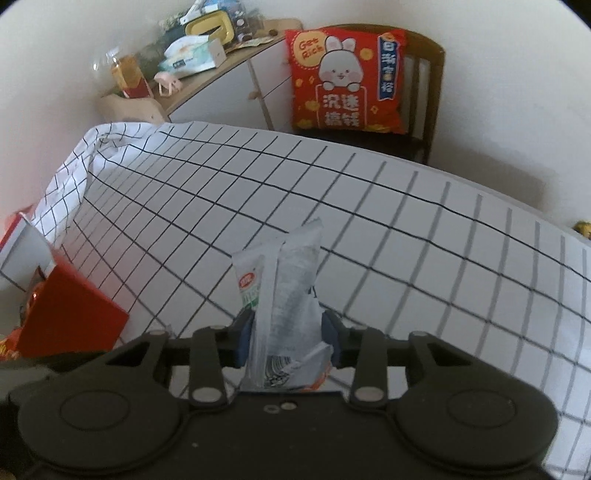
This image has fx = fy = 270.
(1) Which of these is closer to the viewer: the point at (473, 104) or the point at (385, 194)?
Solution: The point at (385, 194).
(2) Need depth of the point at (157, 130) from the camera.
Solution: Around 45.7cm.
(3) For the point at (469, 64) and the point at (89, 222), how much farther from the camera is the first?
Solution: Around 14.3cm.
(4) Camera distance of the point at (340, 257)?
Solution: Around 23.5cm.
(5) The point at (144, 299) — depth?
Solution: Around 25.7cm.
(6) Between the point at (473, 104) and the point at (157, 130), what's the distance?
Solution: Around 85.3cm.
